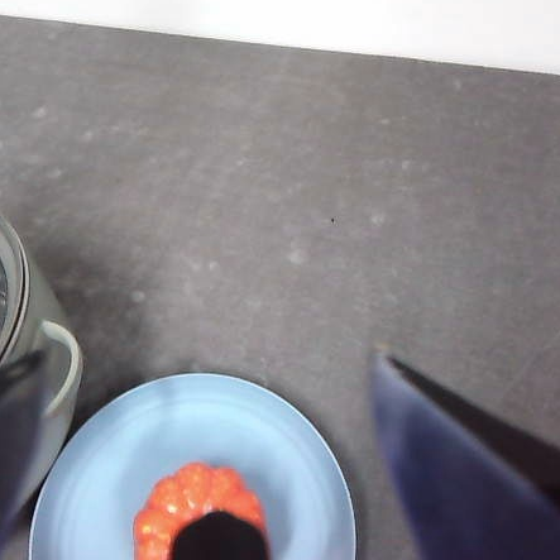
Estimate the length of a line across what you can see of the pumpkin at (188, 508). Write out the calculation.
True size ≈ 7.0 cm
Edges: (134, 523), (252, 492)
Size in pixels = √((252 − 134)² + (523 − 492)²) = 122 px
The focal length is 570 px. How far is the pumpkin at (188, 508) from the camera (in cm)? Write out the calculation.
Depth = focal length × true size / size in pixels = 570 × 7.0 / 122 = 32.7 cm
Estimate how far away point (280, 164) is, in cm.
58.6
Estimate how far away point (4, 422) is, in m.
0.103
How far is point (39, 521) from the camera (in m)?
0.361
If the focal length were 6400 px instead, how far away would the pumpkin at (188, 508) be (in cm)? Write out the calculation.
Depth = focal length × true size / size in pixels = 6400 × 7.0 / 122 = 367.2 cm
